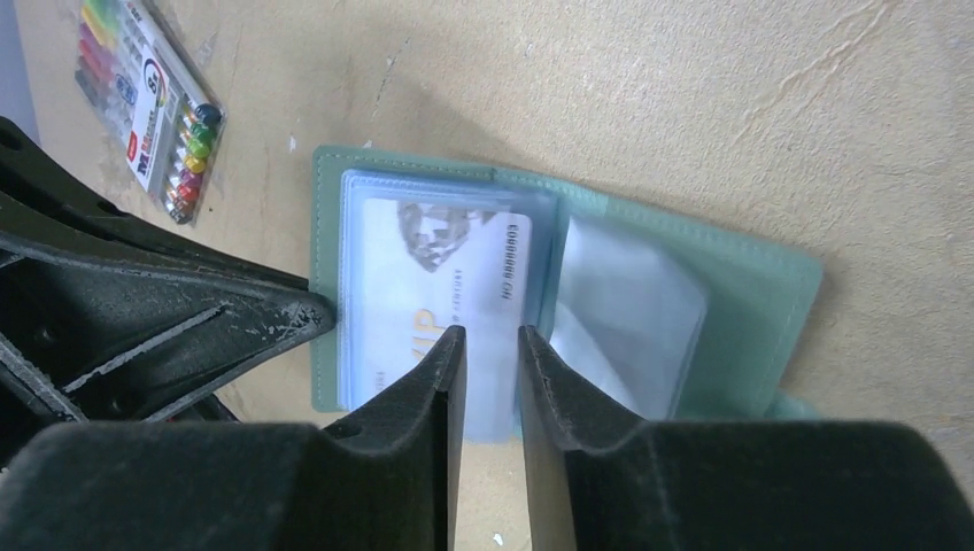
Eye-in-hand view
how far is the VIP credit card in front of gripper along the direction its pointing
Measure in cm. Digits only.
2.5

